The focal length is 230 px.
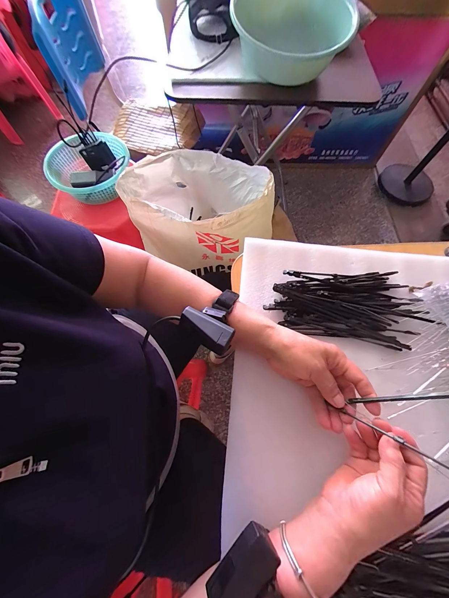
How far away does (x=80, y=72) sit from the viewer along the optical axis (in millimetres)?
869

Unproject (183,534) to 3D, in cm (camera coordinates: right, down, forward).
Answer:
(-9.0, 51.0, 50.7)

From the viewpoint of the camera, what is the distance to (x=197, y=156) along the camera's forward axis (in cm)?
67.1

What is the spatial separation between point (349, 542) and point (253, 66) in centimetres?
92.0

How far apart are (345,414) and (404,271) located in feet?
0.89

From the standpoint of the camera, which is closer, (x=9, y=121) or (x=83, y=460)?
(x=83, y=460)

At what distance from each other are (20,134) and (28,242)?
2.25m

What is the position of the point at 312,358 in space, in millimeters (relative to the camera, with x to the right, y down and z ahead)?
(106, 71, 283)

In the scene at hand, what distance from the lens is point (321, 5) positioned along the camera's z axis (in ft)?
1.91

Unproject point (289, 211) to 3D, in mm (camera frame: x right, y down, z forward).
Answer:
(369, -502, 1341)

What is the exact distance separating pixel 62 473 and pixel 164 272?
0.776 ft

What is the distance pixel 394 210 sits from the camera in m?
1.35

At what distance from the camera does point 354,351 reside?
1.152 feet

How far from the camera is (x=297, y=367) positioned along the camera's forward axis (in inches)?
11.30

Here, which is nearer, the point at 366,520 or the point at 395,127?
the point at 366,520

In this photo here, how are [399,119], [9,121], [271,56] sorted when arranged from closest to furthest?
1. [271,56]
2. [399,119]
3. [9,121]

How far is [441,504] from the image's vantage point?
28.4cm

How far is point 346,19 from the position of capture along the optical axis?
1.808ft

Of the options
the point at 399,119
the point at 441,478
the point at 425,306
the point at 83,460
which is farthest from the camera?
the point at 399,119

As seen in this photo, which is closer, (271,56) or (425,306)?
(425,306)

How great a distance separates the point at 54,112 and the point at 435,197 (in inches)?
107.96

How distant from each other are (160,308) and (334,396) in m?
0.26

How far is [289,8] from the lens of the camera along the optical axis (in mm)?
591
